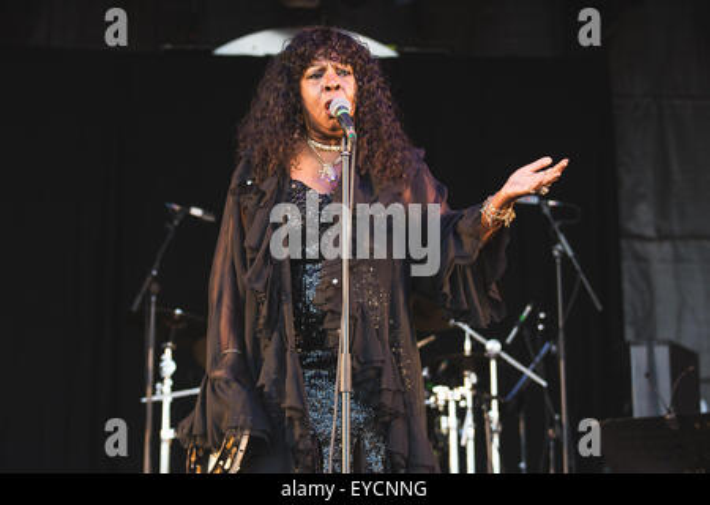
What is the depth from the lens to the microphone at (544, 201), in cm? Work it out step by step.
Edge pixels: (516, 200), (565, 204)
True size across the line of sight ≈ 28.0 cm
Size in pixels = √((565 - 516)² + (204 - 200)²) = 49 px
Focal length ≈ 990 px
Depth = focal length × true size / size in pixels = 990 × 28.0 / 49 = 565.7 cm
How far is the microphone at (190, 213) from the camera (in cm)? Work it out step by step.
Edge pixels: (166, 207), (215, 217)
True size across the line of sight ≈ 28.3 cm
Size in pixels = √((215 - 166)² + (217 - 207)²) = 50 px
Depth = focal length × true size / size in pixels = 990 × 28.3 / 50 = 560.3 cm
